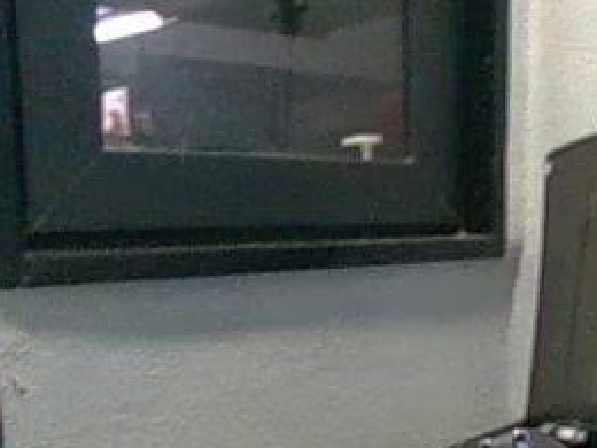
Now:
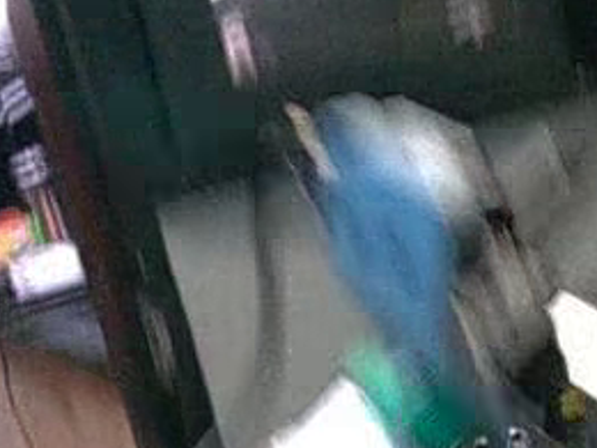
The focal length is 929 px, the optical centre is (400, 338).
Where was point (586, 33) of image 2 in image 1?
[471, 189]
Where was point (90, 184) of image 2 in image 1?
out of view
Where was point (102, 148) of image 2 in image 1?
out of view
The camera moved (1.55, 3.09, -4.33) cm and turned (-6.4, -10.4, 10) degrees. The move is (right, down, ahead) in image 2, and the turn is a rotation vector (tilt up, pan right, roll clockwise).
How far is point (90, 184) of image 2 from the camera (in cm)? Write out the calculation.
Same point in image 1: out of view, so can't triangulate
Estimated depth ≈ 73.3 cm
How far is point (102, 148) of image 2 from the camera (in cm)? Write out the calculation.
Same point in image 1: out of view, so can't triangulate
Estimated depth ≈ 72.3 cm
